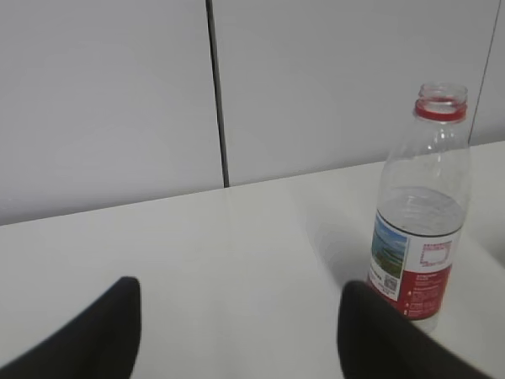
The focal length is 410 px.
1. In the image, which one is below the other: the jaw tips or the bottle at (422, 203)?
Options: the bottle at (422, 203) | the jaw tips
the jaw tips
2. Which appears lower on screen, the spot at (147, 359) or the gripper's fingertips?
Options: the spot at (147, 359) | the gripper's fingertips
the spot at (147, 359)
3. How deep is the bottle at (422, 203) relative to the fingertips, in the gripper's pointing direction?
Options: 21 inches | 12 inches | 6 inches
6 inches
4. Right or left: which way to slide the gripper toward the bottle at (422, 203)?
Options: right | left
right
